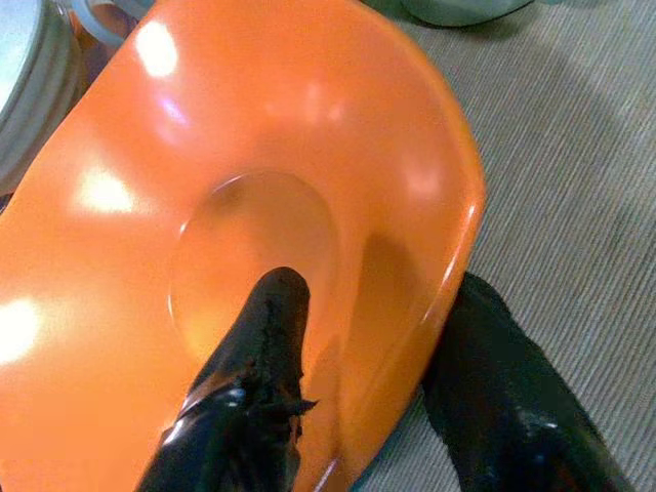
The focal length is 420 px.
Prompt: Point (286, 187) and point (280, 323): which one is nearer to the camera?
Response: point (280, 323)

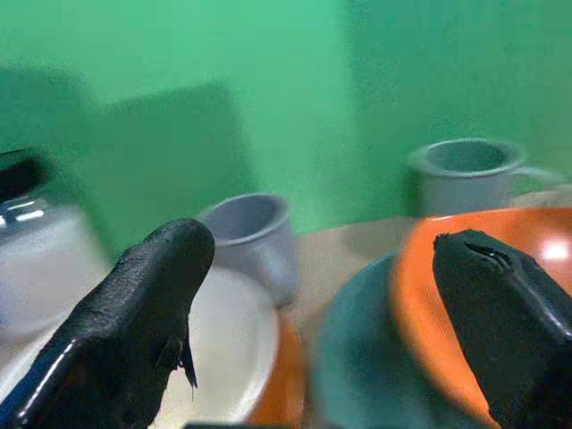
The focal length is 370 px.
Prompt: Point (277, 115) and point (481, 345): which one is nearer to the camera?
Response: point (481, 345)

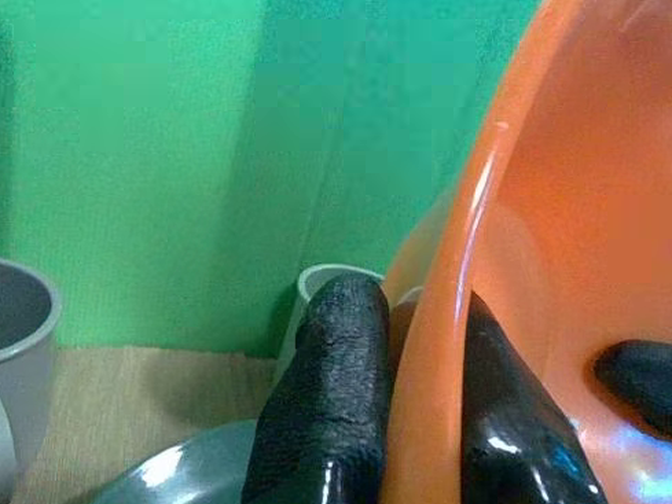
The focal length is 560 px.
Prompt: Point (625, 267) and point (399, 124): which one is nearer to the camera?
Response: point (625, 267)

